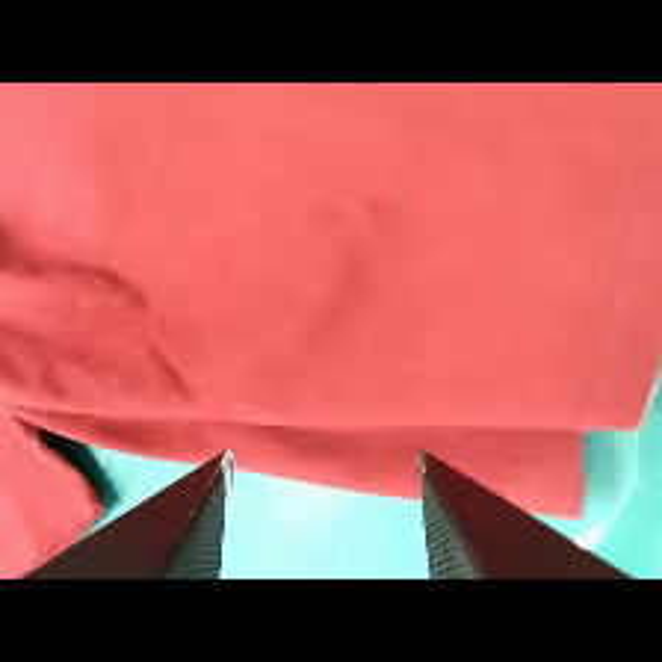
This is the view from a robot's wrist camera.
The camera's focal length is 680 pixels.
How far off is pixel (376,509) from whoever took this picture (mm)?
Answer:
~308 millimetres.
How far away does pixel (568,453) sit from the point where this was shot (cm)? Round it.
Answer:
~26 centimetres.
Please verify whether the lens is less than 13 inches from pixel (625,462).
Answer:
Yes.
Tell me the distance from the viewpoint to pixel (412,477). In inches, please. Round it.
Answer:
~11 inches.
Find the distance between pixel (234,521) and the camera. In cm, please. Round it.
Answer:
~34 centimetres.
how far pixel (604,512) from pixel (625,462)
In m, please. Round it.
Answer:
~0.02 metres.
